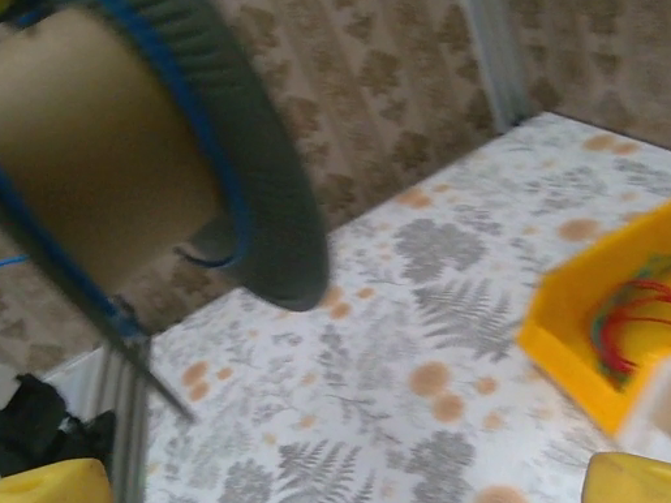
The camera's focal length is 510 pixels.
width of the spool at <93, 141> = 53 millimeters
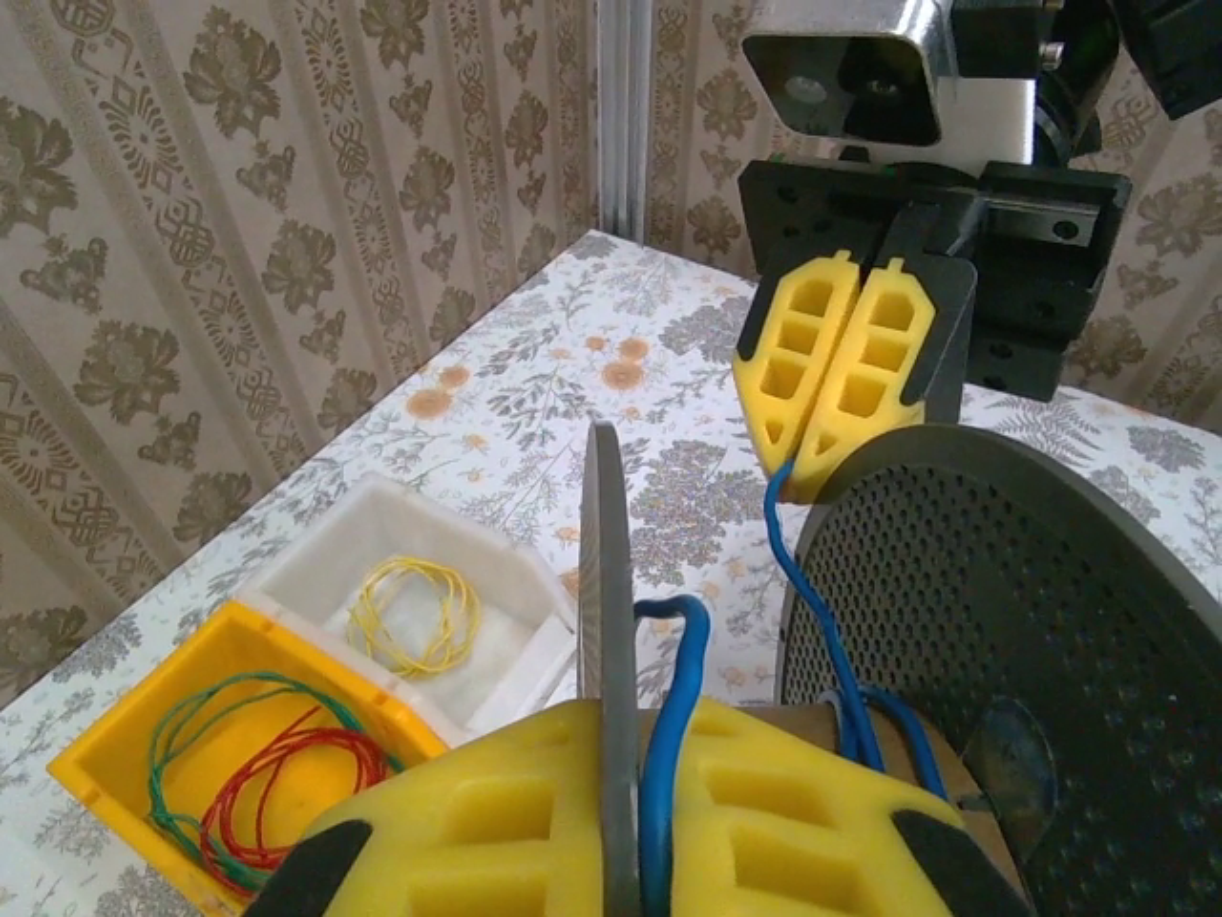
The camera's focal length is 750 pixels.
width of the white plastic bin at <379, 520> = 115 millimeters
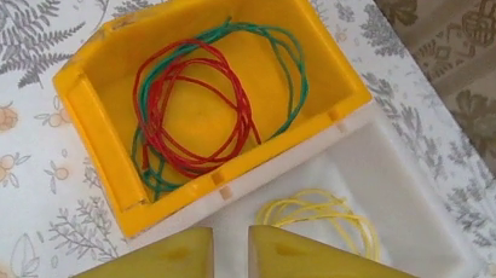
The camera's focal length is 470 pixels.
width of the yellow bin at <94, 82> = 121 millimeters
